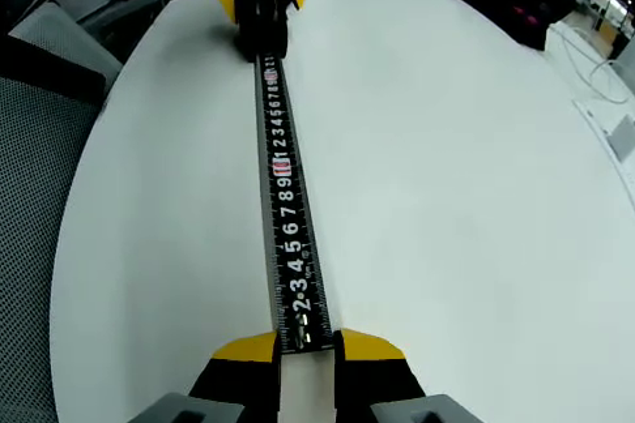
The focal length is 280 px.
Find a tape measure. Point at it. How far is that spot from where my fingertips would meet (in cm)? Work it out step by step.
Where the fingertips would meet: at (316, 322), depth ≈ 12.5 cm
Tape measure: at (303, 327), depth ≈ 11.4 cm
Ahead = object depth - fingertip depth = 11.4 - 12.5 = -1.1 cm
Right of the fingertips ≈ -0.6 cm
Down from the fingertips ≈ -0.3 cm
Distance = √(ahead² + right² + down²) = √((-1.1)² + (-0.6)² + (-0.3)²) = 1.3 cm
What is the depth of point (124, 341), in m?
0.122
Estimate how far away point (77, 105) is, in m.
0.204
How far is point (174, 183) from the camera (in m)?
0.177
